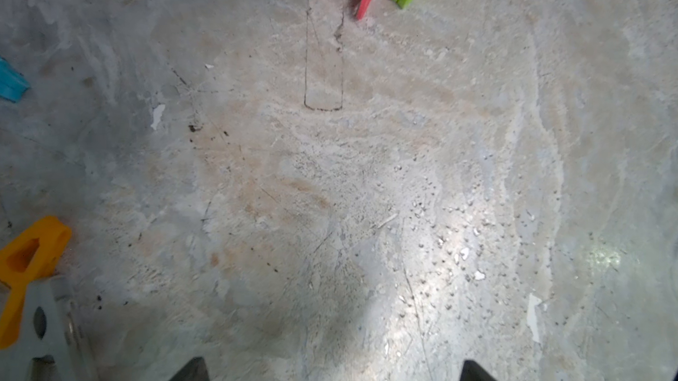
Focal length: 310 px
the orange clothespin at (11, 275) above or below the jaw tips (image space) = above
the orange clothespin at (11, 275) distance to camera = 12.0 centimeters
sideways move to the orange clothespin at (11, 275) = left by 12.7 centimeters
